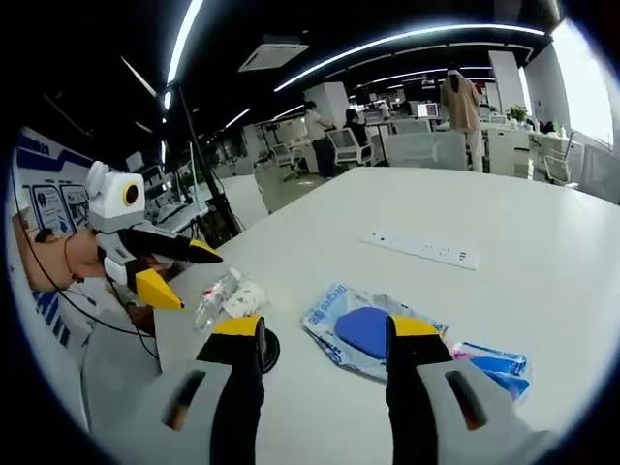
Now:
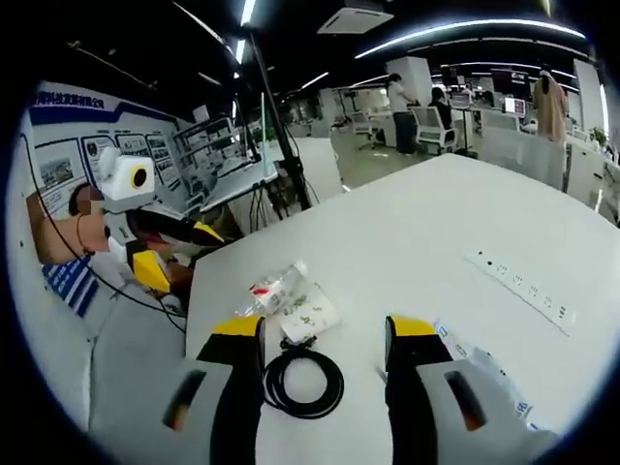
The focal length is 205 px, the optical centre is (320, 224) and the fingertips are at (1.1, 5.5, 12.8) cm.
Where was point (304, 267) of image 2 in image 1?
[238, 273]
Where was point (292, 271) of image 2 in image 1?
[228, 276]
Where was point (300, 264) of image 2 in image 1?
[234, 271]
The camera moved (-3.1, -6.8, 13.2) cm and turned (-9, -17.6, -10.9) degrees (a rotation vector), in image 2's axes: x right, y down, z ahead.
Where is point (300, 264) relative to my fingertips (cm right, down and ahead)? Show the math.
Same point in image 1: (234, 271)
Lens distortion: small
Corrected for the turn = (234, 271) rotated by (9, 17.6, 10.9) degrees = (299, 226)
Disparity in y = 226 - 264 = -38 px
Pixels from centre = 226 - 224 = 2 px
Depth = (focal length * move down - pixels from centre * move ahead) / disparity = (205 * (-6.8) - 2 * 13.2) / (-38) = (-1394 - 26.4) / (-38) = -1420.4 / (-38) = 37.4 cm
Right of the camera = (x - centre x) * depth / focal length = (300 - 320) * 37.4 / 205 = -3.6 cm
Down from the camera = (y - centre y) * depth / focal length = (264 - 224) * 37.4 / 205 = 7.3 cm
From the fingertips = (right, down, depth) - fingertips = (-3.6, 7.3, 37.4) - (1.1, 5.5, 12.8) = (-4.7, 1.8, 24.6) cm
Between the fingers? no
